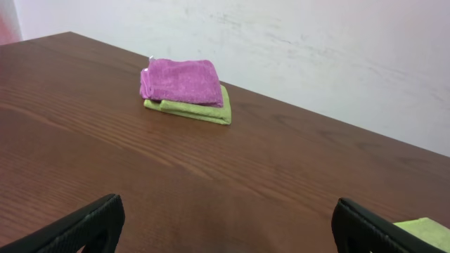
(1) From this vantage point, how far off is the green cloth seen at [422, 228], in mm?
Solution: It's about 354 millimeters away.
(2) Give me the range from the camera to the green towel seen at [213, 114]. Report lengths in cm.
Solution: The camera is 44.1 centimeters from the green towel seen at [213, 114].
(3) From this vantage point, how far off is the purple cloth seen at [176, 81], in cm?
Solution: Looks like 44.0 centimeters.
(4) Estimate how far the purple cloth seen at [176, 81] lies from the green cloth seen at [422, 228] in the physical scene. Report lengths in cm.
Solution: Best guess: 48.2 centimeters.
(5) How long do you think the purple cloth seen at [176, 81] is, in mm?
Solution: I'd say 154 millimeters.
